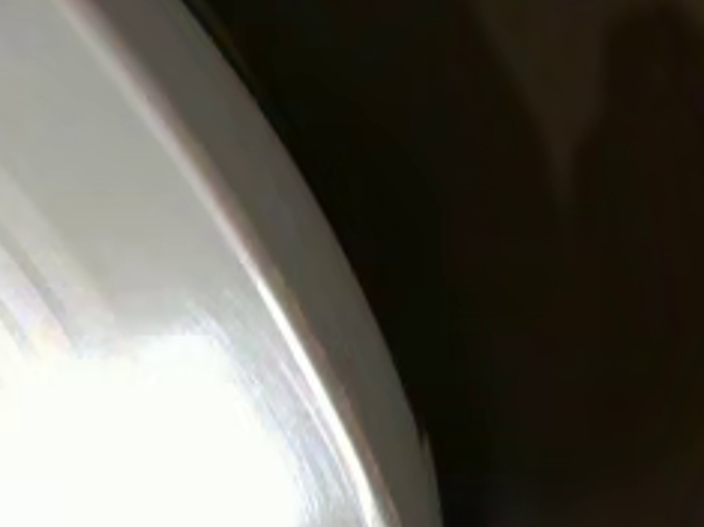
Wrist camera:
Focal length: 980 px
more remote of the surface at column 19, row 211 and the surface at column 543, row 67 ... the surface at column 19, row 211
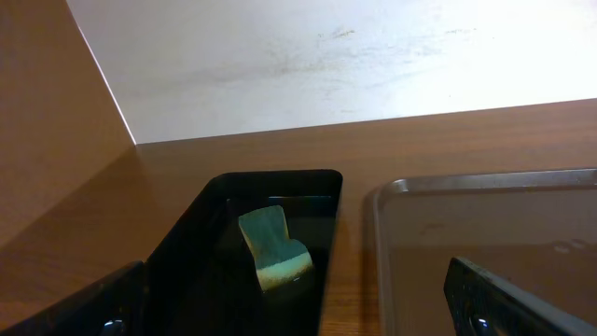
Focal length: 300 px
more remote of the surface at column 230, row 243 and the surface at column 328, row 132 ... the surface at column 328, row 132
